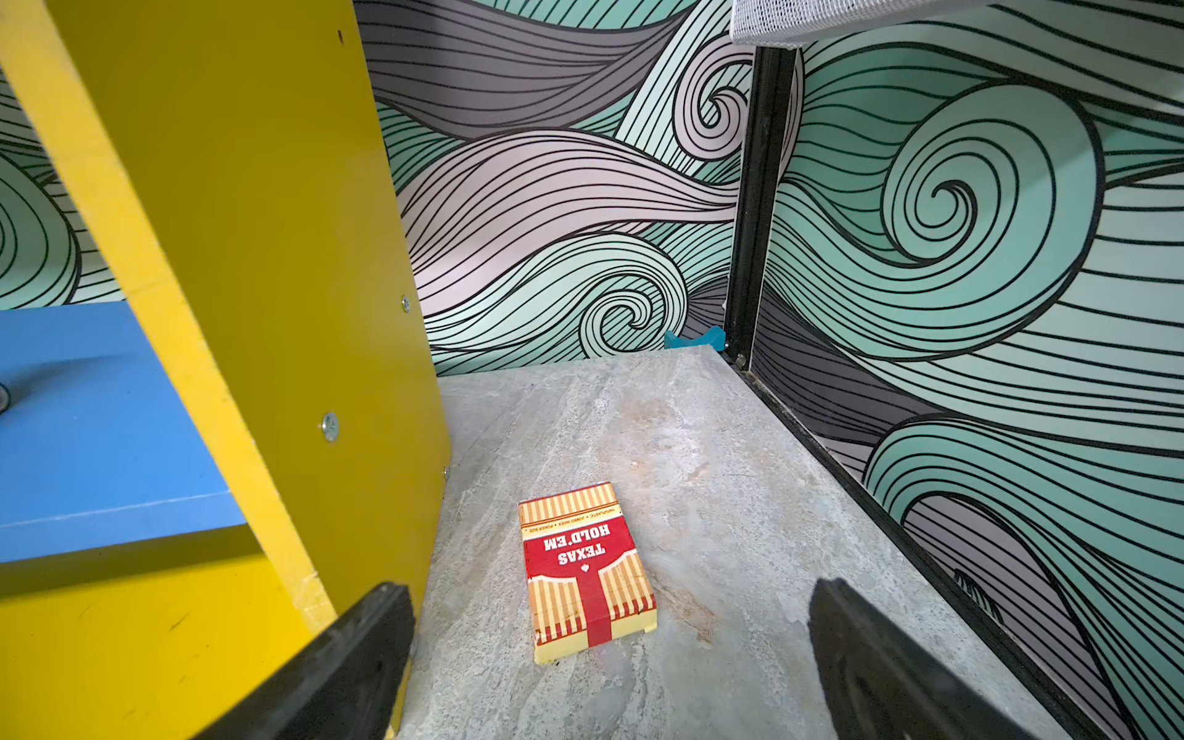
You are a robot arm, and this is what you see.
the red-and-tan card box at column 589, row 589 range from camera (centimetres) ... 22.7
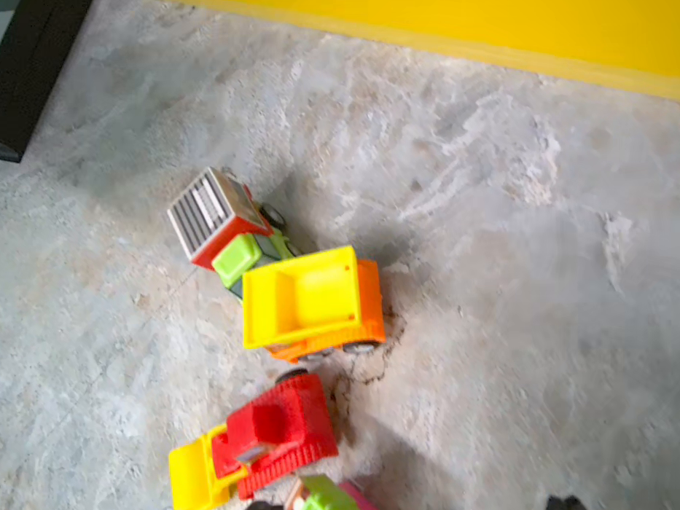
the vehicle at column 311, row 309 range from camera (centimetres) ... 17.1
